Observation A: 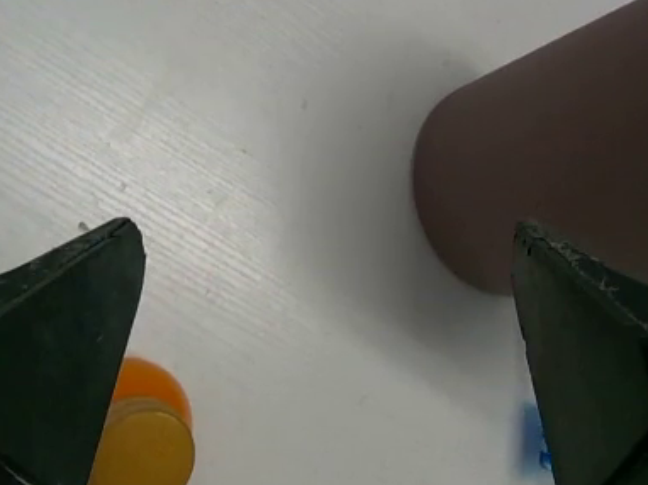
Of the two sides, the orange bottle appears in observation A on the left.
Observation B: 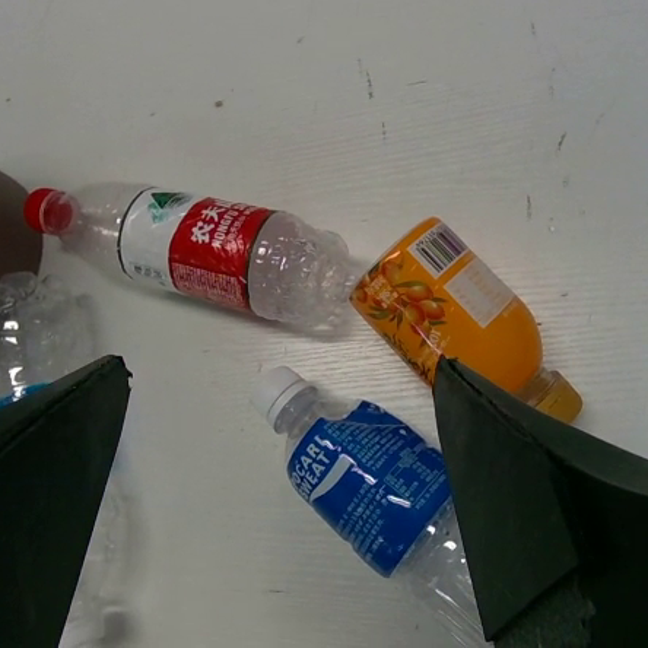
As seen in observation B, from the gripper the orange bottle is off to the right.
